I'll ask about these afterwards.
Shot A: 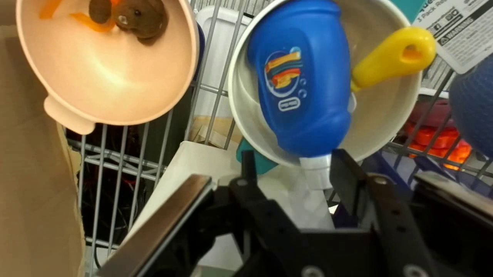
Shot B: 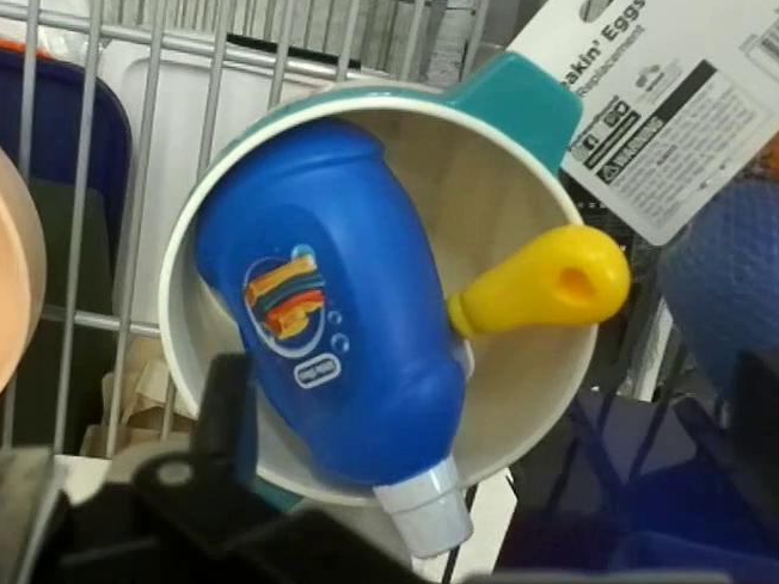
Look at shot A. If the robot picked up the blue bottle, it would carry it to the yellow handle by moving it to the right in the frame.
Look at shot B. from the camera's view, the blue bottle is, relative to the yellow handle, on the left.
